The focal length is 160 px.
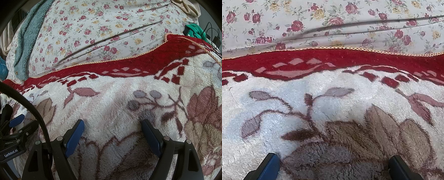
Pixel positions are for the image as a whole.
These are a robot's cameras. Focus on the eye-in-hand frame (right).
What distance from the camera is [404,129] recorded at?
132 millimetres

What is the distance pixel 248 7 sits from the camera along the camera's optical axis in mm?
268

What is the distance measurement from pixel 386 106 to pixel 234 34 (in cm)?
33.0

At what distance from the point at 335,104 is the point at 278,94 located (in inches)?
2.61

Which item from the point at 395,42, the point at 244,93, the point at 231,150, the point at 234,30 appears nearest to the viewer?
the point at 231,150

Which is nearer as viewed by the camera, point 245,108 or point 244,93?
point 245,108

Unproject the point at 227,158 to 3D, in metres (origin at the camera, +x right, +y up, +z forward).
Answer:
(-0.088, -0.052, 0.097)

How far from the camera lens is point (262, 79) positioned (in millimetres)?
197

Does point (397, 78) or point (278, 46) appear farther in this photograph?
point (278, 46)

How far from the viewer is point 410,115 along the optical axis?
0.150 metres

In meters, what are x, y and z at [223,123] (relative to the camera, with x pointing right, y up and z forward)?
(-0.112, -0.029, 0.126)

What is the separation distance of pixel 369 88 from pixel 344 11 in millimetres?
198

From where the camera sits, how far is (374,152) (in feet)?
0.355

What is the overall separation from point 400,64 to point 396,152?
0.212 m

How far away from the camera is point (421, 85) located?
0.213 meters

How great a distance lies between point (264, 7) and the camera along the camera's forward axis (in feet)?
0.899

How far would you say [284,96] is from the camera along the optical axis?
6.56 inches

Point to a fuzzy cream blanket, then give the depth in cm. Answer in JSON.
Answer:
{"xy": [336, 109], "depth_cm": 14.5}
